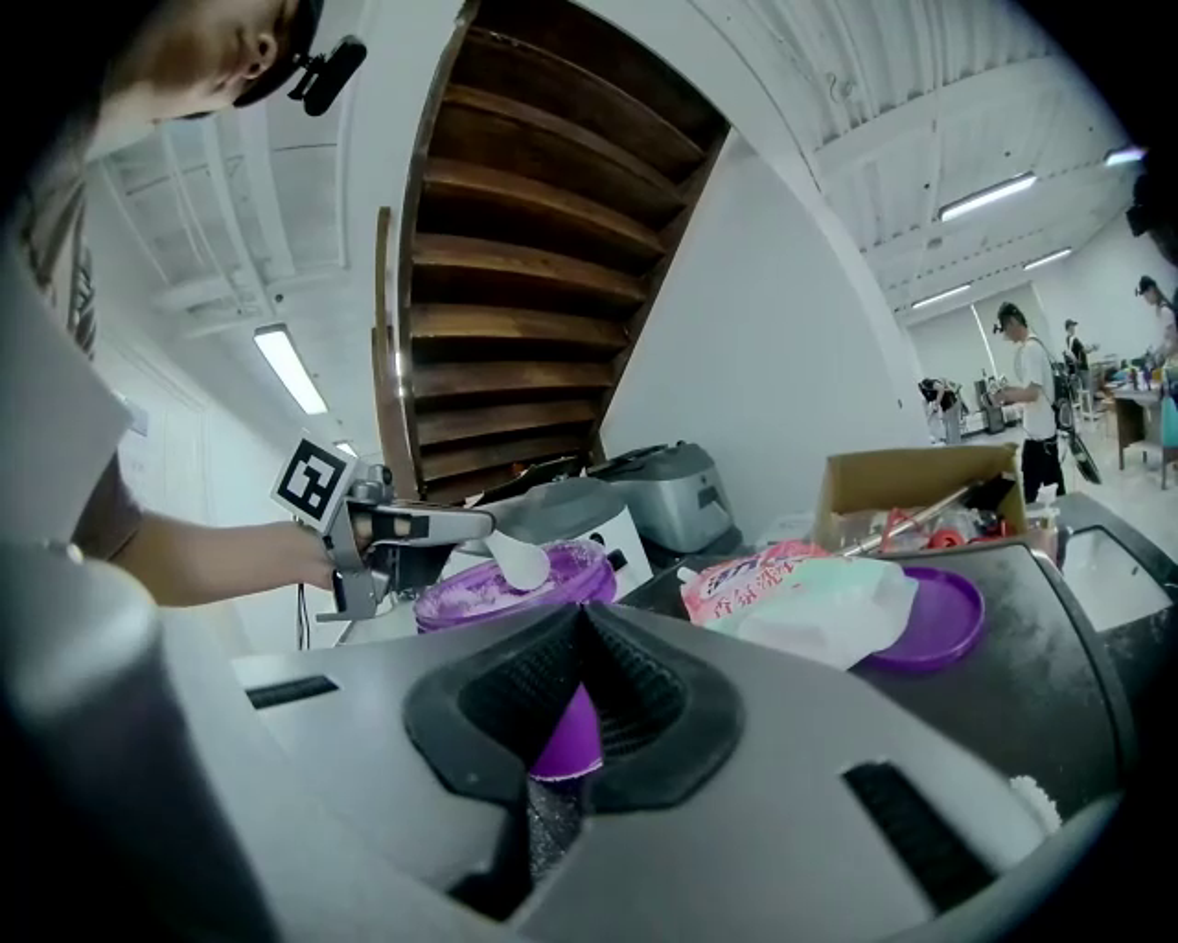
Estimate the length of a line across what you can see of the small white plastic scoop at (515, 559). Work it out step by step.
Actual size ≈ 4.6 cm
Opposite edges: (500, 568), (540, 545)
Apparent size = √((540 - 500)² + (568 - 545)²) = 46 px
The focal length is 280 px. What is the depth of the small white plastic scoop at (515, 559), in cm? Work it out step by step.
Distance = focal length × actual size / apparent size = 280 × 4.6 / 46 = 28.0 cm
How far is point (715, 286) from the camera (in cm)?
111.6
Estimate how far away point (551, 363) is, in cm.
149.4
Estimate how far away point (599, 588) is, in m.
0.19
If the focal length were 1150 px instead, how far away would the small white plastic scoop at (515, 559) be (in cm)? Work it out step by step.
Distance = focal length × actual size / apparent size = 1150 × 4.6 / 46 = 115.0 cm
